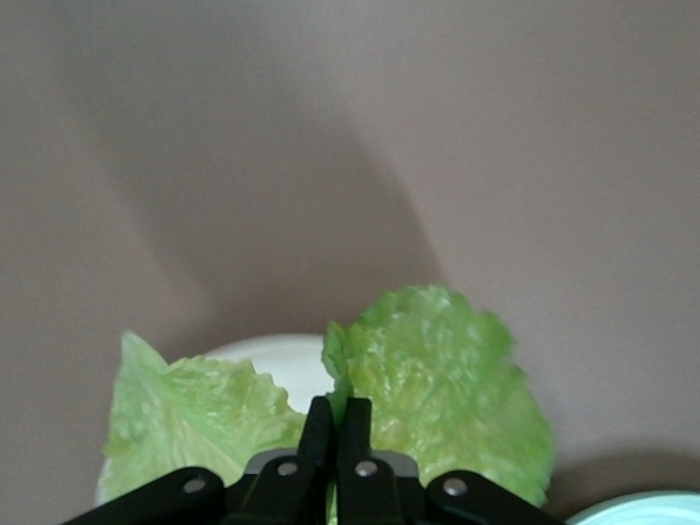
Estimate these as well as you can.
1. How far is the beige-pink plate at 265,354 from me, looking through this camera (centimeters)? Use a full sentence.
Along the camera's viewing axis, the beige-pink plate at 265,354 is 28.0 cm out.
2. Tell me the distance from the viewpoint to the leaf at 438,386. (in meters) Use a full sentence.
The depth of the leaf at 438,386 is 0.169 m.
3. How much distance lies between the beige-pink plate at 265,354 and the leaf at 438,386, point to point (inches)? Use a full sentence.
From the beige-pink plate at 265,354 to the leaf at 438,386 it is 5.2 in.
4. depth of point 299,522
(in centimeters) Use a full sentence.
Seen from the camera, point 299,522 lies at a depth of 10.6 cm.
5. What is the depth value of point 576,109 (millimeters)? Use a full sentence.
From where the picture was taken, point 576,109 is about 273 mm away.
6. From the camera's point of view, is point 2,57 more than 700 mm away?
No.
